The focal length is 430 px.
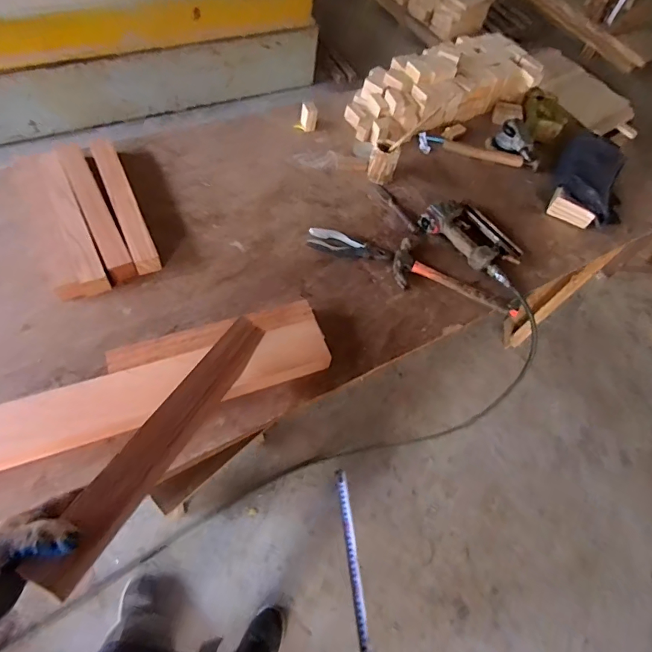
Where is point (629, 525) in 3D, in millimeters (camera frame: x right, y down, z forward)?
(1010, 663, 1436)

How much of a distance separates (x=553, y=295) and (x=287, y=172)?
3.433 feet

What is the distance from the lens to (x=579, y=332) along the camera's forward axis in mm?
1792

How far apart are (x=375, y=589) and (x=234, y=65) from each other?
244.8 cm

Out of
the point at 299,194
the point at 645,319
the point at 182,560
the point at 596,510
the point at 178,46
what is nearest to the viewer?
the point at 299,194

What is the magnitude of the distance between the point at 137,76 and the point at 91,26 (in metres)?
0.277

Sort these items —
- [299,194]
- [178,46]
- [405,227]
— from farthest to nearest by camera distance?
[178,46]
[299,194]
[405,227]

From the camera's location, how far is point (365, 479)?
1.468m

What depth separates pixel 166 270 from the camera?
915mm

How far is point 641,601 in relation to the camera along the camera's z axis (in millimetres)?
1314

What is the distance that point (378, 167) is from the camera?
1.082 metres

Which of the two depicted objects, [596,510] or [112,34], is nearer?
[596,510]

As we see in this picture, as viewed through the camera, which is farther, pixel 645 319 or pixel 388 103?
pixel 645 319

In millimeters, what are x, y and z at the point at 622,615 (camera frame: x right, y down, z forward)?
(892, 872, 1299)

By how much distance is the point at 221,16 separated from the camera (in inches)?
81.47

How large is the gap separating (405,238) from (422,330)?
235mm

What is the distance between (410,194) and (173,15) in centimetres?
169.8

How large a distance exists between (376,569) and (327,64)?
253.6 centimetres

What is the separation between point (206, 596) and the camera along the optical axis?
4.069 ft

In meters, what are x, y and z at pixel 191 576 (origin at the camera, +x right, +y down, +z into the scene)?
(-0.395, 0.735, 1.266)

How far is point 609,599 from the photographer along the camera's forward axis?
132.0 cm

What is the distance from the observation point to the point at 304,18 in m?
2.196

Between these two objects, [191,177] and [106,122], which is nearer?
[191,177]
